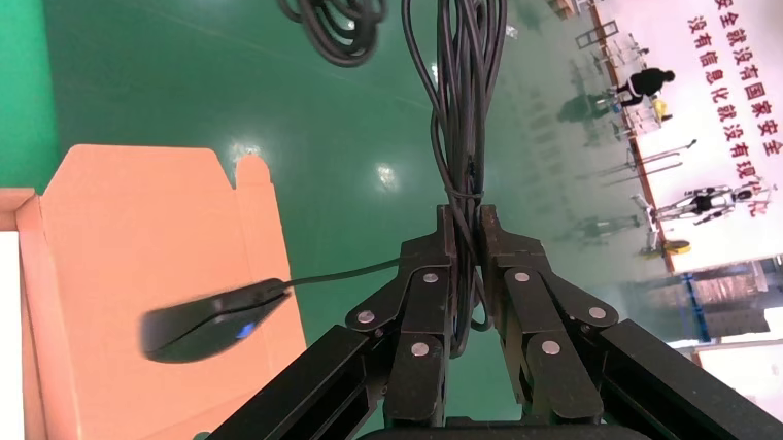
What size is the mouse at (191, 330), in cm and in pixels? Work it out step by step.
Real size ≈ 13.6 cm
Edges: (141, 344), (275, 308)
Apparent size = sqrt((275 - 141)^2 + (344 - 308)^2) = 139 px
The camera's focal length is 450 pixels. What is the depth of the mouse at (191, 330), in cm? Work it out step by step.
Depth = focal length * real size / apparent size = 450 * 13.6 / 139 = 44.0 cm
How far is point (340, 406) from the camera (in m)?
0.087
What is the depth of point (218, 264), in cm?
47.7
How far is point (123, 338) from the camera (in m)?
0.398
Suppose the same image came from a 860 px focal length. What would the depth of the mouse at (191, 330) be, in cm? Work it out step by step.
Depth = focal length * real size / apparent size = 860 * 13.6 / 139 = 84.1 cm
